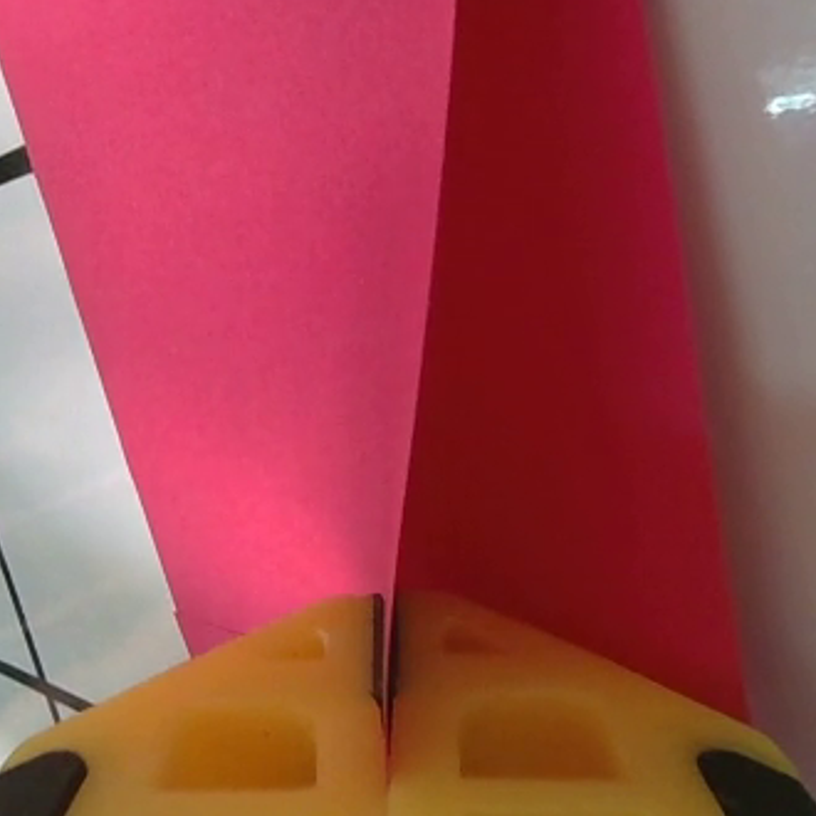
**Current distance from fingertips to the paper at (312, 16)? I need it in millimeters. Answer in JSON.**
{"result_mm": 60}

